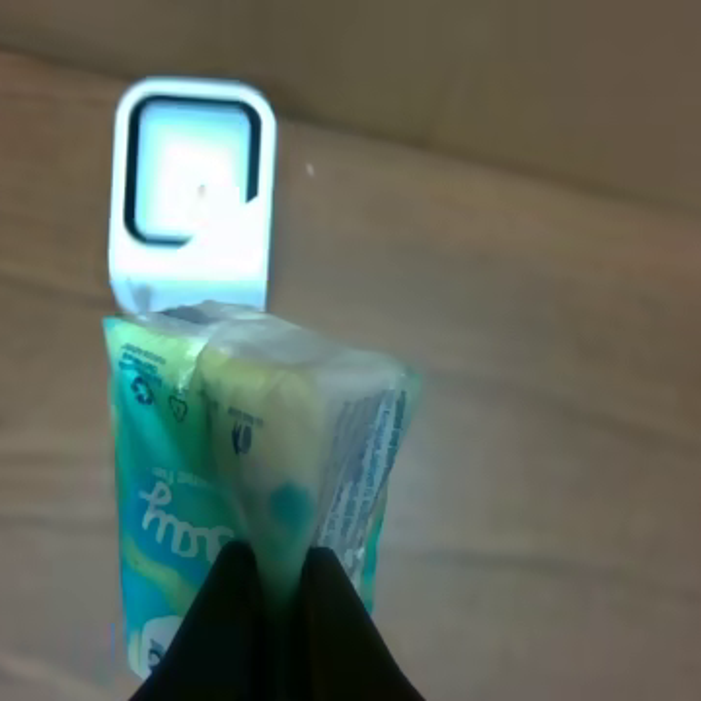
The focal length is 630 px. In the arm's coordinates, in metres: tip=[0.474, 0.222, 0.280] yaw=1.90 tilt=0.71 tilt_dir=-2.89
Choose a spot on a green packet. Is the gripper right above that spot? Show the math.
Green packet: pixel (244, 468)
Spot straight below the gripper: (295, 578)
Error right in the picture ≈ -0.008 m
Error up in the picture ≈ 0.017 m
Picture right, in the arm's axes = (cos(yaw), sin(yaw)) = (cos(1.90), sin(1.90)) = (-0.323, 0.946)
Picture up, in the arm's axes = (-sin(yaw), cos(yaw)) = (-0.946, -0.323)
Move = error right × picture right + error up × picture up = -0.008 × (-0.323, 0.946) + 0.017 × (-0.946, -0.323) = (-0.013, -0.013) m
Target = tip + move = (0.474, 0.222) + (-0.013, -0.013) = (0.461, 0.209) m
Length of the move = √((-0.013)² + (-0.013)²) = 0.018 m
Lined up (within 0.02 m)? 0.018 < 0.02, so yes
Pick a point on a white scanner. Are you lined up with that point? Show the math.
White scanner: pixel (191, 195)
Spot straight below the gripper: (295, 578)
Error right in the picture ≈ -0.045 m
Error up in the picture ≈ 0.184 m
Picture right, in the arm's axes = (cos(yaw), sin(yaw)) = (cos(1.90), sin(1.90)) = (-0.323, 0.946)
Picture up, in the arm's axes = (-sin(yaw), cos(yaw)) = (-0.946, -0.323)
Move = error right × picture right + error up × picture up = -0.045 × (-0.323, 0.946) + 0.184 × (-0.946, -0.323) = (-0.160, -0.102) m
Target = tip + move = (0.474, 0.222) + (-0.160, -0.102) = (0.314, 0.120) m
Length of the move = √((-0.160)² + (-0.102)²) = 0.190 m
Lined up (within 0.02 m)? 0.190 ≥ 0.02, so no
